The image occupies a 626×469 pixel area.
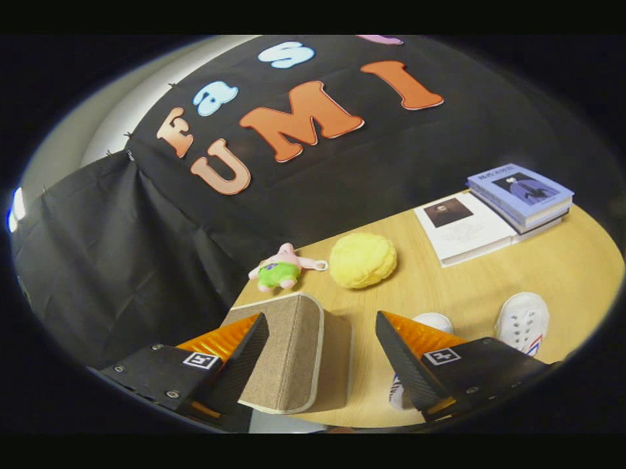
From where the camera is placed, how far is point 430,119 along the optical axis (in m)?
0.538

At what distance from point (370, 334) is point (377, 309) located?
0.221ft

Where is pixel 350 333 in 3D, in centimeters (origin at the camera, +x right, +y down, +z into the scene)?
(7.0, 21.8, 36.4)

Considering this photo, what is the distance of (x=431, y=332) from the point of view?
3.90 inches

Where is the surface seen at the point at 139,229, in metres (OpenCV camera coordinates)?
(-0.948, -0.044, 0.881)

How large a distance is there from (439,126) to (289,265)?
0.732m

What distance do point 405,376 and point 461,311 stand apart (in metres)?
0.295

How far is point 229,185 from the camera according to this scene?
0.898 meters

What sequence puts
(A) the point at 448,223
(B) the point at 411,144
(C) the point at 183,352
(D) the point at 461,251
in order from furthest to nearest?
(B) the point at 411,144 → (A) the point at 448,223 → (D) the point at 461,251 → (C) the point at 183,352

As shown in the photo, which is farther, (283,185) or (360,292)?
(283,185)

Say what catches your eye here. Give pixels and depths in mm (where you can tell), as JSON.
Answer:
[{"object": "round yellow plush", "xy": [362, 260], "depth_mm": 425}, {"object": "wooden table", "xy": [484, 286], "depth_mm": 283}, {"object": "beige fabric storage box", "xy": [289, 355]}, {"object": "small pink plush toy", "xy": [282, 268], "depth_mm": 617}]

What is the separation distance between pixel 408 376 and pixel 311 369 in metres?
0.207

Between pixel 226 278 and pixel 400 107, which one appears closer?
pixel 400 107

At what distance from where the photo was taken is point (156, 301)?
856 millimetres

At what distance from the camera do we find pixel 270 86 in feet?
1.947

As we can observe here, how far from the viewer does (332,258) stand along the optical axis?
49.1cm

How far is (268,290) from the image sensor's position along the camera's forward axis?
633 millimetres

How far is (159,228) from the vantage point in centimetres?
99.4
